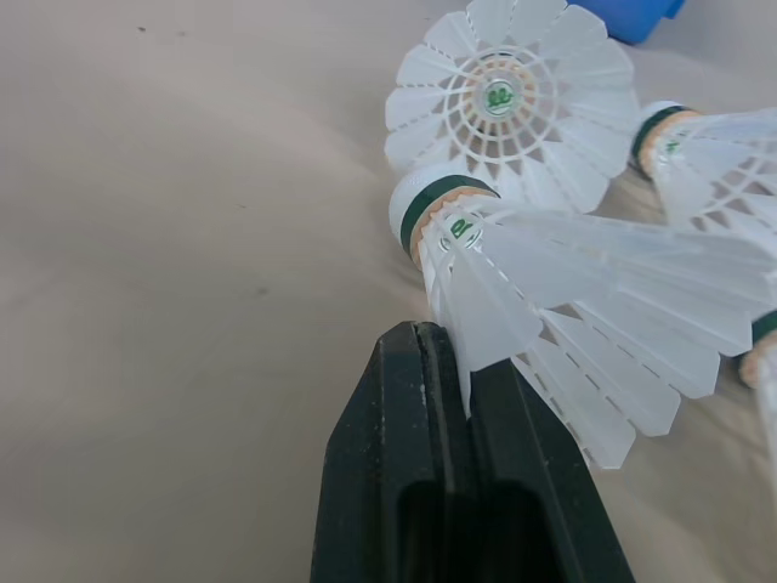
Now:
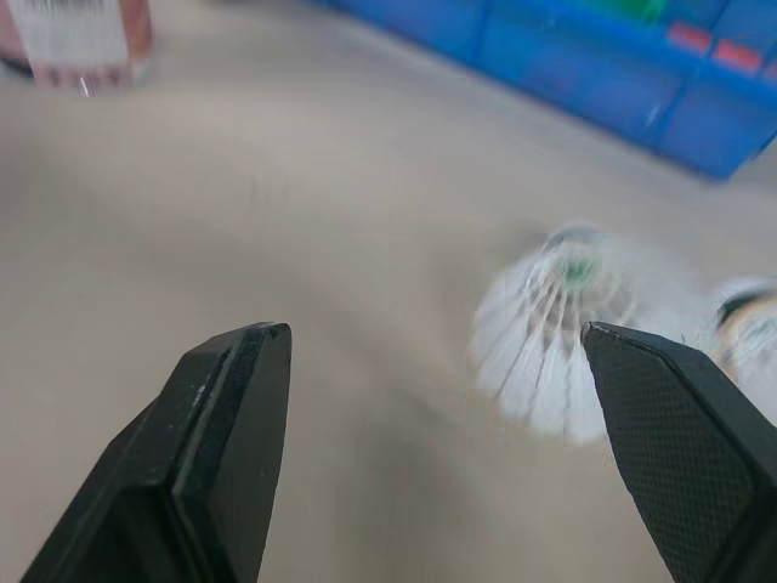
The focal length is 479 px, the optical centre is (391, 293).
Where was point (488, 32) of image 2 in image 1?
out of view
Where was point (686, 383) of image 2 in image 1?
on the gripper
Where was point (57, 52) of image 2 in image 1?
out of view
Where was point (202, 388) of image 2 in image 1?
on the gripper
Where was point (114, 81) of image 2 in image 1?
out of view
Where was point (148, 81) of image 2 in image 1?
out of view
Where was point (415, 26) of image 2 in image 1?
out of view
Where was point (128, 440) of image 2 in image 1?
on the gripper
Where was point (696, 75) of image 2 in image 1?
out of view
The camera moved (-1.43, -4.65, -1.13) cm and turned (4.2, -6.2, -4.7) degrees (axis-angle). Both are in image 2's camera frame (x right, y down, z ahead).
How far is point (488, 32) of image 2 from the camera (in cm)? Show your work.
Match in image 1: out of view, so can't triangulate
Estimated depth ≈ 30.6 cm
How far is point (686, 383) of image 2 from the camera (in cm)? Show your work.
Match in image 1: it moves with the camera, so can't triangulate
Estimated depth ≈ 7.0 cm
